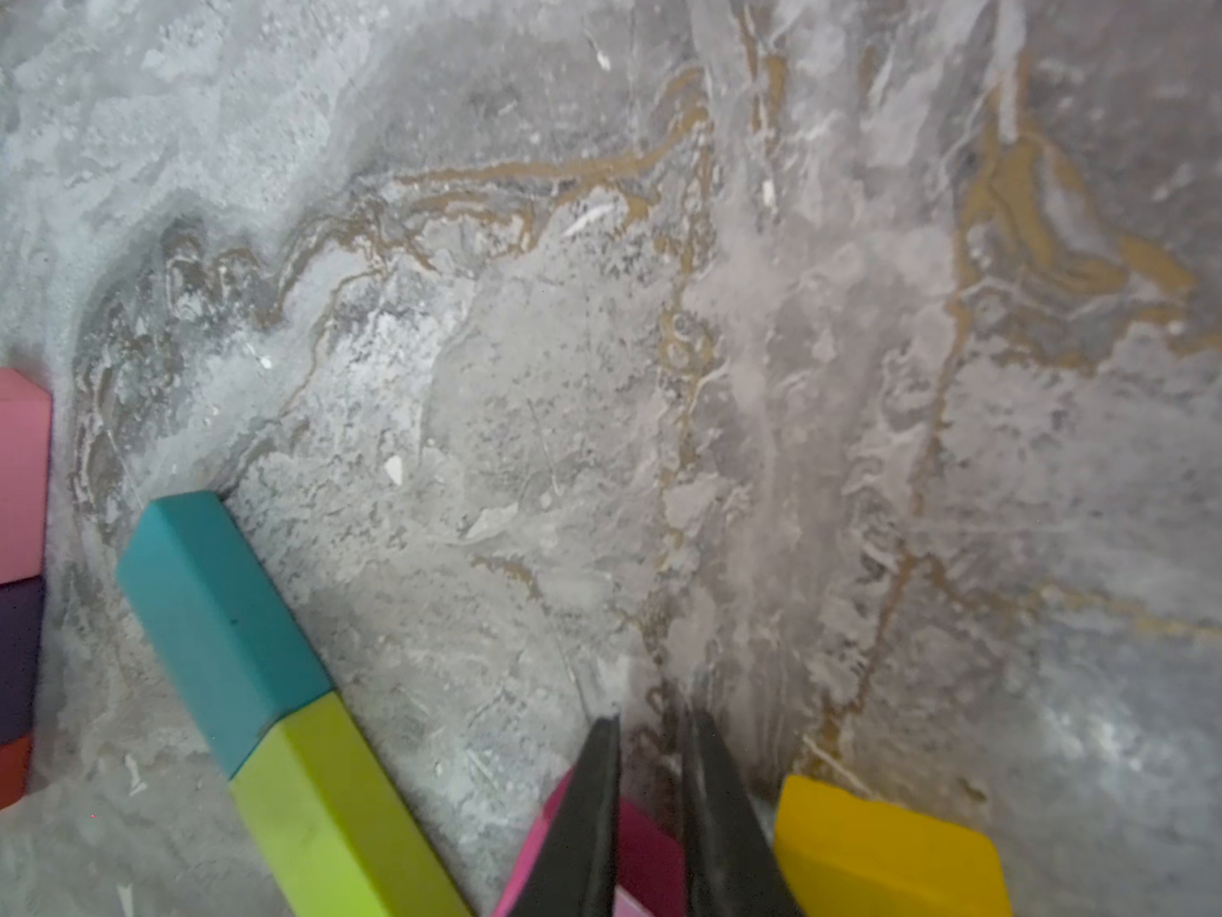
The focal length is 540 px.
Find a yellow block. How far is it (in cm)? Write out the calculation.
Pixel: (361, 876)
Edge pixels: (279, 884), (404, 807)
Apparent size = √((404 − 279)² + (884 − 807)²) = 147 px
Actual size ≈ 3.2 cm
Depth = focal length × actual size ÷ apparent size = 540 × 3.2 ÷ 147 = 11.8 cm
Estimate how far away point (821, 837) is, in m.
0.073
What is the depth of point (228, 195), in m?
0.134
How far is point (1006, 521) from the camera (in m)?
0.077
